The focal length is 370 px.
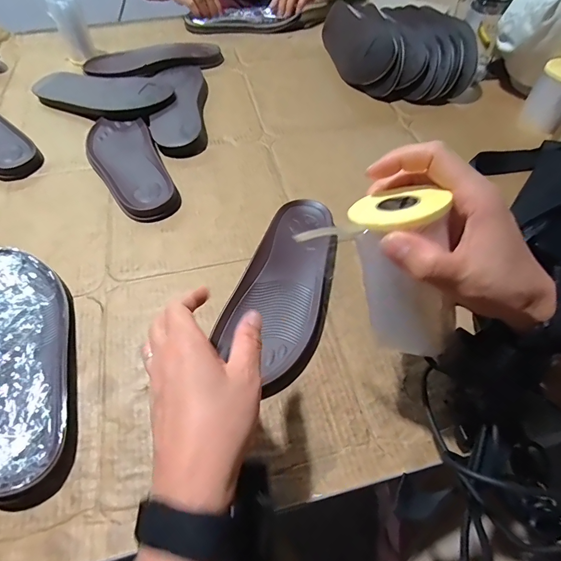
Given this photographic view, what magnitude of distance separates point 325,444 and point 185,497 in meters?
0.172

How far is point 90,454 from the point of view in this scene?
32.8cm

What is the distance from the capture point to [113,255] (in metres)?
0.450

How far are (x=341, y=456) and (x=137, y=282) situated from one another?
0.923 feet

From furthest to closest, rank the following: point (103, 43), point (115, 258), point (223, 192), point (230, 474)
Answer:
point (103, 43) > point (223, 192) > point (115, 258) > point (230, 474)

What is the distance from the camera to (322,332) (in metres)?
0.395

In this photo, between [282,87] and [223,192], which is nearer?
[223,192]

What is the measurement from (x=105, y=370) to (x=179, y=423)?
0.635 ft

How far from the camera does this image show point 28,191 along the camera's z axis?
0.527 meters

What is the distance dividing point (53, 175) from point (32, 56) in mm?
398

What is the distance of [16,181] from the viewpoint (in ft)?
1.770

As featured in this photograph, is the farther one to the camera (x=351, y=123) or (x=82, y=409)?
(x=351, y=123)

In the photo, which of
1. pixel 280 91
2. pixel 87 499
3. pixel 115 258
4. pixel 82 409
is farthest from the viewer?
pixel 280 91

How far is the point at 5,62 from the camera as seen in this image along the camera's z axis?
716 millimetres

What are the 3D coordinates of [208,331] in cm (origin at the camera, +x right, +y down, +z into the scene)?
(-7.6, 5.4, 39.5)

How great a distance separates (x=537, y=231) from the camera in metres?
0.384

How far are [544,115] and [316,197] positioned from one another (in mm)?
426

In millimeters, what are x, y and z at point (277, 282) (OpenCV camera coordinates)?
(-3, 2, 411)

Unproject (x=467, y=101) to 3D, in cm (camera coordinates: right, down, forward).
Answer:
(33.9, -32.4, 67.3)

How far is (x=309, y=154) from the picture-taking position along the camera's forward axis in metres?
0.567

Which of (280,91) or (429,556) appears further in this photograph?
(280,91)

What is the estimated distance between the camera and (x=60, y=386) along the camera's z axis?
346mm

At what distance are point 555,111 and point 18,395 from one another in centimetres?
80.9
